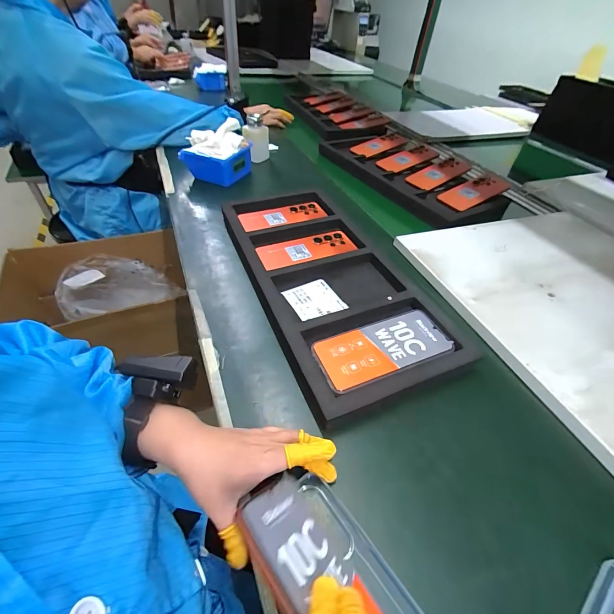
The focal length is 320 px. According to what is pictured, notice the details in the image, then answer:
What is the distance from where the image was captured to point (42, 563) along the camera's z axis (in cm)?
16.9

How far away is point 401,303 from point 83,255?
0.943m

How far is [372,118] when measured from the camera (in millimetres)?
1108

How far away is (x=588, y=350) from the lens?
0.423 metres

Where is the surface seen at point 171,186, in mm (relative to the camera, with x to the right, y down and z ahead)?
(-348, -308, 812)

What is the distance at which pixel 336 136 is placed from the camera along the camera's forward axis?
3.297 feet

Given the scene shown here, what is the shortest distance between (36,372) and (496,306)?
20.89 inches

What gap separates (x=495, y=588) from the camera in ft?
0.854

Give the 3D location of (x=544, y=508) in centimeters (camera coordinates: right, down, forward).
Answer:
(22.5, 19.0, 30.0)

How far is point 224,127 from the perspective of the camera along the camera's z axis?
0.739 meters

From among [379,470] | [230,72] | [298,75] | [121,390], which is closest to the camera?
[121,390]

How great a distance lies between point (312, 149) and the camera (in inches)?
40.70

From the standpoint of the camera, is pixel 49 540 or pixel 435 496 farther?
pixel 435 496

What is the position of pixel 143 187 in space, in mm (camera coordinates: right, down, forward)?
(-556, -408, 1080)

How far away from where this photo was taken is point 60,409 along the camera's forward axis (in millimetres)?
211

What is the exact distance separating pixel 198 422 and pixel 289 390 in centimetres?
38.0

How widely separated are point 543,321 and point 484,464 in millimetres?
249

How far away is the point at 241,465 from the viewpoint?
0.895 feet

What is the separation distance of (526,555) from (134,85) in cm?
108.4

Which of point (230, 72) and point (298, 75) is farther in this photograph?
point (298, 75)

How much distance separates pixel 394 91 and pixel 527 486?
195.9 centimetres

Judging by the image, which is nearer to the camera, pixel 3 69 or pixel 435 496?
pixel 435 496

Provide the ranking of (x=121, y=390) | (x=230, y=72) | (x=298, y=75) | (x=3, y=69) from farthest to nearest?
(x=298, y=75)
(x=230, y=72)
(x=3, y=69)
(x=121, y=390)
